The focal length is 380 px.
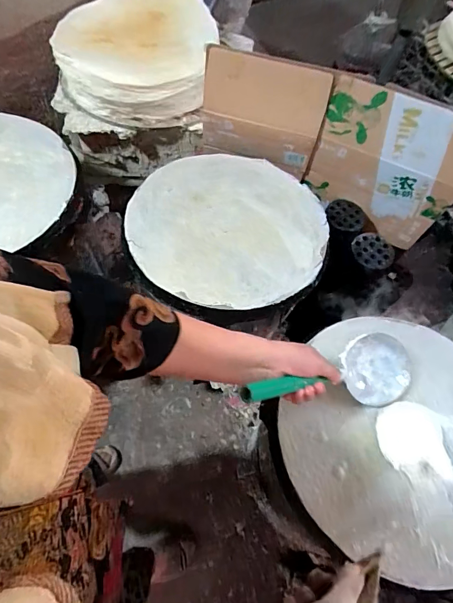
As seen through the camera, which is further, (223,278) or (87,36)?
(87,36)

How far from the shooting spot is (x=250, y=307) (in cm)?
66.2

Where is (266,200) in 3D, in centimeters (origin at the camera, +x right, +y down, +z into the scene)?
(8.5, -21.6, 81.3)

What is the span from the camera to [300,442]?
1.800ft

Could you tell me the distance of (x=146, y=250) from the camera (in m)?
0.70

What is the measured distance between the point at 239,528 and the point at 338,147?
46.48 inches

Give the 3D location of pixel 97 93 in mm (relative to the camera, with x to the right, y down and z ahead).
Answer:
(-339, -548, 1004)

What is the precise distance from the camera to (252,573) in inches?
47.07

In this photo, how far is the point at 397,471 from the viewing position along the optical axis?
0.55 m

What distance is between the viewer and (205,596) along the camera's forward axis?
3.815 ft

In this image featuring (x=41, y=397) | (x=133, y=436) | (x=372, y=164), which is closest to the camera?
(x=41, y=397)

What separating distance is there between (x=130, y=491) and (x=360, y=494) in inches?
38.10

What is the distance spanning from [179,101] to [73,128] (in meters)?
0.29

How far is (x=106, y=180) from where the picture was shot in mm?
1253

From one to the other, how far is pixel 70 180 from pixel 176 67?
0.51 meters

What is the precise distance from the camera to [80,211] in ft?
2.65

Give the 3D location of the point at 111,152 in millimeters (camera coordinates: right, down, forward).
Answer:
(-334, -433, 1107)

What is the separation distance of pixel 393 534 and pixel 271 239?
51.3 cm

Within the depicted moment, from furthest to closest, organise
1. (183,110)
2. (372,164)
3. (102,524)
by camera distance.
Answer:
(183,110) → (372,164) → (102,524)

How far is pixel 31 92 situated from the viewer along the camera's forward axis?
4.910 ft

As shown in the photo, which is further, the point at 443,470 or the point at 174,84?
the point at 174,84

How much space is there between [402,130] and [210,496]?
120.5 cm
